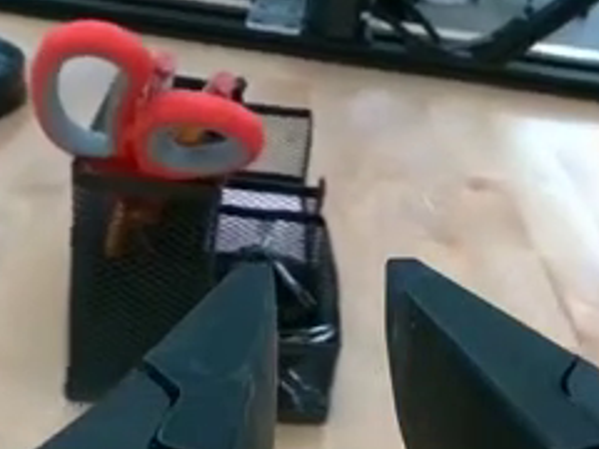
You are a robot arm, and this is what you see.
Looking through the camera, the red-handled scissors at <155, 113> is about 0.239 metres away.
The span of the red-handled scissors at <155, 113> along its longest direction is 0.068 metres.
